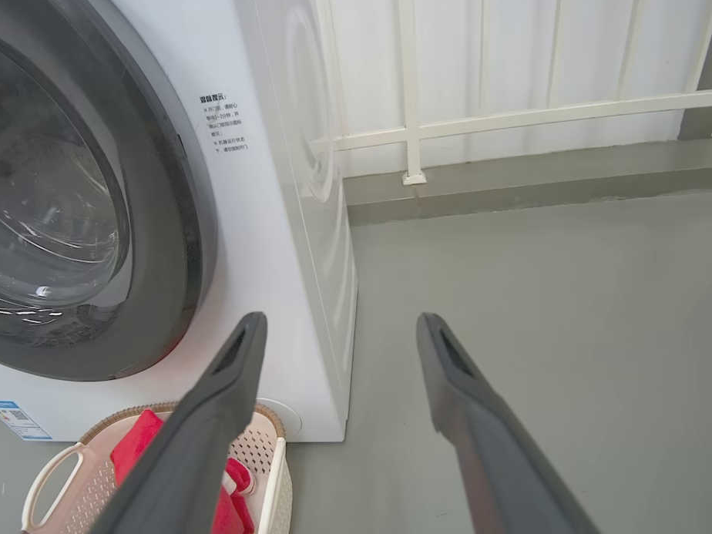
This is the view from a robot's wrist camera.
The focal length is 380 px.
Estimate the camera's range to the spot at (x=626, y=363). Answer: 62.9 centimeters
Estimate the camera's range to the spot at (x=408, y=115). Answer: 109.7 centimeters
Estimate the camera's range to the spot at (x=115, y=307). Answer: 39.2 centimeters
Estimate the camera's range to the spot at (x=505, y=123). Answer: 111.7 centimeters
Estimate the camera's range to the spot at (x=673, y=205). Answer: 99.8 centimeters
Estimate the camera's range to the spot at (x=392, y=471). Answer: 53.1 centimeters
